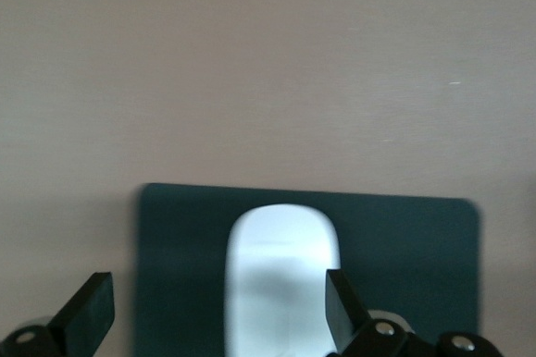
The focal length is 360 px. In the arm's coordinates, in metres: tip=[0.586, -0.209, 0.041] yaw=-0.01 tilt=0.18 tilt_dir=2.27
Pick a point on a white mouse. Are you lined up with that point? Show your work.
White mouse: pixel (280, 276)
Going straight down, the gripper lands at: (234, 253)
Error right in the image ≈ 0.026 m
Error up in the image ≈ -0.013 m
Image right, in the arm's axes = (cos(yaw), sin(yaw)) = (cos(-0.01), sin(-0.01)) = (1.000, -0.010)
Image up, in the arm's axes = (-sin(yaw), cos(yaw)) = (0.010, 1.000)
Move = error right · image right + error up · image up = 0.026 · (1.000, -0.010) + (-0.013) · (0.010, 1.000) = (0.026, -0.013) m
Target = tip + move = (0.586, -0.209) + (0.026, -0.013) = (0.612, -0.222) m
Distance to move = √(0.026² + (-0.013)²) = 0.029 m
Lined up (within 0.02 m)? 0.029 ≥ 0.02, so no
